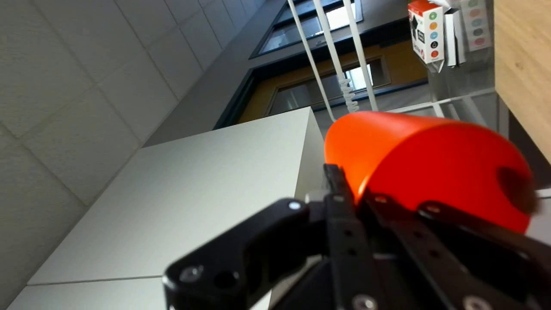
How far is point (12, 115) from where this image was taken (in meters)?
1.24

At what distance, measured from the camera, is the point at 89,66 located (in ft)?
5.24

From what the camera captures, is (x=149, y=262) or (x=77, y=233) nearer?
(x=149, y=262)

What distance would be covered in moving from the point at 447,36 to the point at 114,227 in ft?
3.90

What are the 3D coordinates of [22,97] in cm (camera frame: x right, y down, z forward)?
(-103.5, -23.5, 128.1)

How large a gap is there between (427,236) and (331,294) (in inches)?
1.48

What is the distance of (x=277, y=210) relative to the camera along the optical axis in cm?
11.7

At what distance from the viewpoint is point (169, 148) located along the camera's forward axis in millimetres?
1308

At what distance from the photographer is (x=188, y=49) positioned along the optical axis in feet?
8.09

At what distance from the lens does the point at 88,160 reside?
1485 millimetres

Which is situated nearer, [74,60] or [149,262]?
[149,262]

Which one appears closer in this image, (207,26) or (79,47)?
(79,47)

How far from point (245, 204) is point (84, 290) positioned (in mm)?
488

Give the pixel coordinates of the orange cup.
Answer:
[447,168]

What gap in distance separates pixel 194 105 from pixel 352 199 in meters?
2.11

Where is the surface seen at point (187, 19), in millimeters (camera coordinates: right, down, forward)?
(-727, -1101, 2542)

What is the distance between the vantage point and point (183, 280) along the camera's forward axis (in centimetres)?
8.3

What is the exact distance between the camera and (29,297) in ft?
3.02
